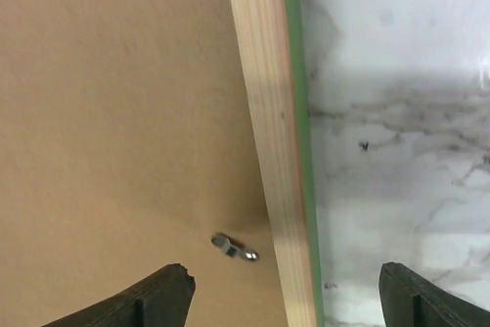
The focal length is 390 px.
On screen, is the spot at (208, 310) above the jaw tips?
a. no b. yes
a.
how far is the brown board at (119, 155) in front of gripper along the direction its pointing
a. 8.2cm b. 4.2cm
b.
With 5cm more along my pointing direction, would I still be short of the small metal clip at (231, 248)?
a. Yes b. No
b.
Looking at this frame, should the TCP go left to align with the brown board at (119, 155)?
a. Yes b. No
a.
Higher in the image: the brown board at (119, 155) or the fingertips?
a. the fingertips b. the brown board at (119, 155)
b.
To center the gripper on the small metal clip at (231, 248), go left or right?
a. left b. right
a.
